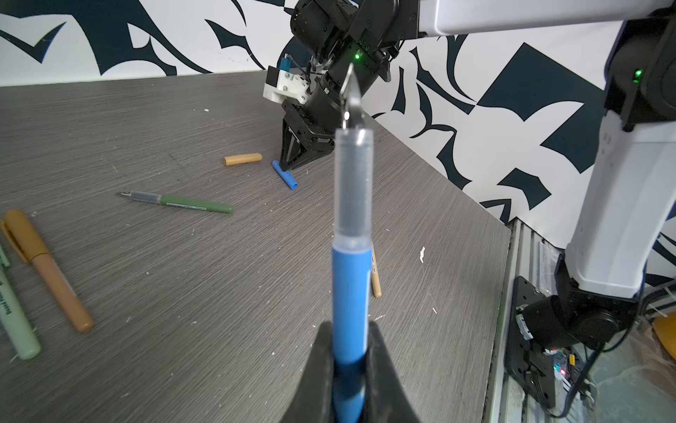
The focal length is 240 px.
The camera sees point (209,326) at a depth of 23.6 cm.
Of the two, point (199,245) and point (482,136), the one nearest the camera is point (199,245).
Depth-wise, of point (291,132) and point (281,299), the nearer is point (281,299).
The range from the camera to point (152,130) is 35.9 cm.
